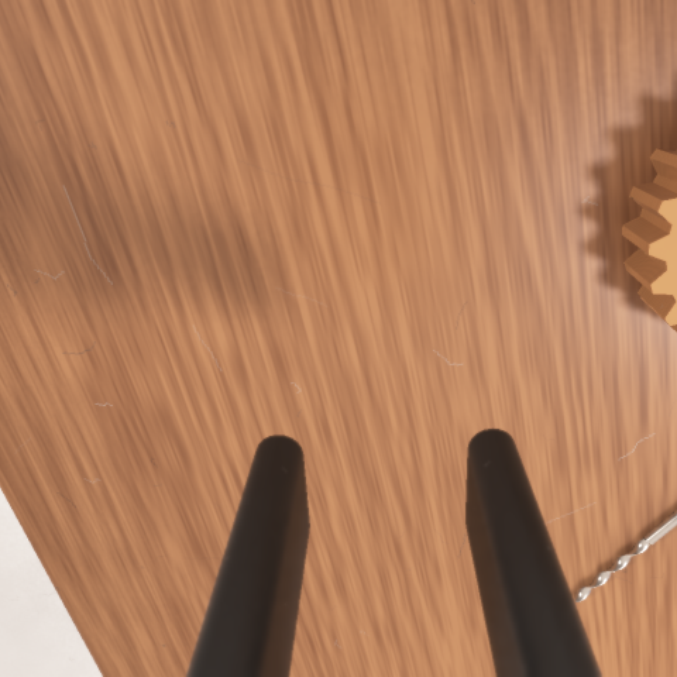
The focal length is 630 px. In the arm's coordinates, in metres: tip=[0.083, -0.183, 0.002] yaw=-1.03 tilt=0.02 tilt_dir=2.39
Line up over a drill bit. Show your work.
Drill bit: at (649, 539)
Spot straight below the gripper: (387, 332)
Gap right in the image ~ 0.077 m
Gap up in the image ~ -0.068 m
Image right, in the arm's axes = (cos(yaw), sin(yaw)) = (cos(-1.03), sin(-1.03)) = (0.515, -0.857)
Image up, in the arm's axes = (-sin(yaw), cos(yaw)) = (0.857, 0.515)
Move = gap right * image right + gap up * image up = 0.077 * (0.515, -0.857) + (-0.068) * (0.857, 0.515) = (-0.019, -0.101) m
Target = tip + move = (0.083, -0.183) + (-0.019, -0.101) = (0.064, -0.284) m
Length of the move = sqrt((-0.019)**2 + (-0.101)**2) = 0.103 m
Lined up before the move (within 0.02 m)? 0.103 >= 0.02, so no
